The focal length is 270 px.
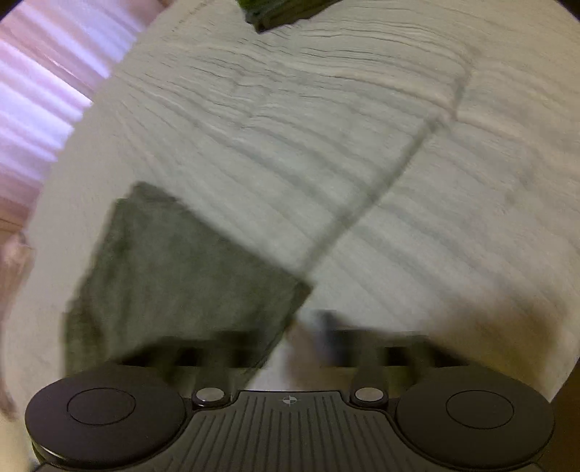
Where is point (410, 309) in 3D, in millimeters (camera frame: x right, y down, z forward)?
(78, 40, 161)

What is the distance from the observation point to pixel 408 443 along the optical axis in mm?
40

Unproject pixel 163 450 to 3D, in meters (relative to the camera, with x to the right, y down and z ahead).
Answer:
(-0.025, 0.039, 0.037)

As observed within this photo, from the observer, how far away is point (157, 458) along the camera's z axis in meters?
0.034

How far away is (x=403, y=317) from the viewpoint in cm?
16.2

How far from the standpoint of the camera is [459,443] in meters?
0.035

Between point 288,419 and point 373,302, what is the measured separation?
136 millimetres

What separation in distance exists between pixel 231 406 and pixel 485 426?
5.8cm

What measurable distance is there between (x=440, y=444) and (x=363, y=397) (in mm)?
23

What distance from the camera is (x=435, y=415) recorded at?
0.045 metres

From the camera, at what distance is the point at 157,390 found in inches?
2.13

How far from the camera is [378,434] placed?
4.4cm

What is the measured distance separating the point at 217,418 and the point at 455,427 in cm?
5.2

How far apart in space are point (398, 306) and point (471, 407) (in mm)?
124

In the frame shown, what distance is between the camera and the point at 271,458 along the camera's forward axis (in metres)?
0.039

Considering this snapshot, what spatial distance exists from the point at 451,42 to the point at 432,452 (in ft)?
1.087

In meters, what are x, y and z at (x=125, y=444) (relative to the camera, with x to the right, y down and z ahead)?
(-0.032, 0.038, 0.034)

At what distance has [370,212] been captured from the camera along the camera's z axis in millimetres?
191
